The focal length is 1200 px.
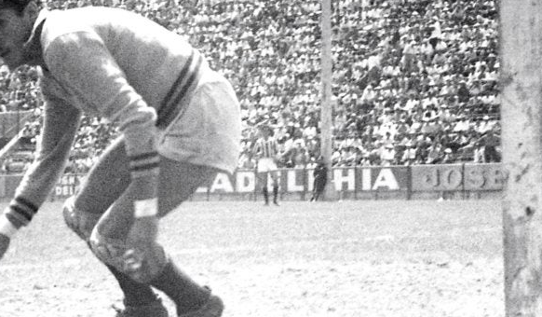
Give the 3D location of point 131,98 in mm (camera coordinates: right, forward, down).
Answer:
(-444, 3800, -192)

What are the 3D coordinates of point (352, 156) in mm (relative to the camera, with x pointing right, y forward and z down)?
(1813, 26778, -51)

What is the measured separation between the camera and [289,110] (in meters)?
28.2

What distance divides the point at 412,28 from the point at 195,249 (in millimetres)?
17854

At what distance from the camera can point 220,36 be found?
30171 mm

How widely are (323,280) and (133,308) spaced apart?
273 centimetres

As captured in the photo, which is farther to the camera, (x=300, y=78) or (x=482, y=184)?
(x=300, y=78)

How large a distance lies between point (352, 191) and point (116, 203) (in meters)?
21.9

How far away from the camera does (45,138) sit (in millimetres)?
4671

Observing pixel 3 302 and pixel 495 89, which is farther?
pixel 495 89

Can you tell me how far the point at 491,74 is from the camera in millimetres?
25687

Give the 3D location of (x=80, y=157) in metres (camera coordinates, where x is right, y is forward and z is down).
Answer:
(-4.73, 29.51, -0.04)

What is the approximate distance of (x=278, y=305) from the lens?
19.9ft

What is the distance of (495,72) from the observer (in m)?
25.6

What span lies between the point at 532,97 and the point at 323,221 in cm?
1195

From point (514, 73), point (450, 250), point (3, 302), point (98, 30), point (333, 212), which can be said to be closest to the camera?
point (514, 73)

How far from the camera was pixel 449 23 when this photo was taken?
87.7 ft

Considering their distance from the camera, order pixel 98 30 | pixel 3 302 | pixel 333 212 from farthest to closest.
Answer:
1. pixel 333 212
2. pixel 3 302
3. pixel 98 30

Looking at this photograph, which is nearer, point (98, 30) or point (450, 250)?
point (98, 30)

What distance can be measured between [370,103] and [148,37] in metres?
23.0

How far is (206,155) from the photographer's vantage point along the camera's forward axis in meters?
4.31

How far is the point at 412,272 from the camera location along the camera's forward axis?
25.2 feet

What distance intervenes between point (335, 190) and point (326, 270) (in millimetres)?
17612
